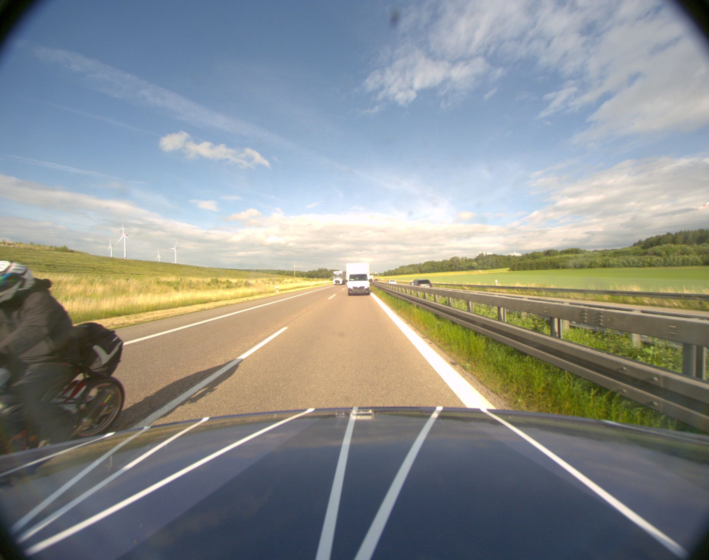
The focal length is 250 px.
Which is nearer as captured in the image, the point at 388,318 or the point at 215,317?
the point at 388,318

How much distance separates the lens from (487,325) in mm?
5870

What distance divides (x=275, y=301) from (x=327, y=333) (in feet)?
44.7

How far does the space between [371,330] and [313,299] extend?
13.5m

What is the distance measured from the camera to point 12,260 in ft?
112

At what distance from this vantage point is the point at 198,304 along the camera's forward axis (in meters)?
19.2

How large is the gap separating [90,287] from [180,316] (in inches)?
750

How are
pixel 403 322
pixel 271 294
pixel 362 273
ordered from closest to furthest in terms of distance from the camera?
pixel 403 322, pixel 362 273, pixel 271 294

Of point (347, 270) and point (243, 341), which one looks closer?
point (243, 341)

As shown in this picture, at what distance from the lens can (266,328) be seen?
28.6 feet

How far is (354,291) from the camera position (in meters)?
22.5

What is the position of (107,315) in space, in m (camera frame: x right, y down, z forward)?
(-12.29, 1.63, 12.31)

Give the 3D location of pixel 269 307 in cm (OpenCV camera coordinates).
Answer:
(-547, 157, 1579)

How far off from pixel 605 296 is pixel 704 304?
6.17 m

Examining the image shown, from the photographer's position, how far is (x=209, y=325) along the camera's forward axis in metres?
9.96

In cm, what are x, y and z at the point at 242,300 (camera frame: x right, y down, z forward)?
(-1003, 161, 2199)

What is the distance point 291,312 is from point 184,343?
600cm

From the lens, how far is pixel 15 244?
54.9 meters

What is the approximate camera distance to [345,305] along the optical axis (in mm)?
15479

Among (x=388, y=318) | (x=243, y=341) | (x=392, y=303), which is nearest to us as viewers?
(x=243, y=341)

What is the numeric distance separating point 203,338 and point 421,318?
6827 mm

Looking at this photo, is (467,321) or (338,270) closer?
(467,321)

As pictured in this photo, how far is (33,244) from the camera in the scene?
6153 centimetres
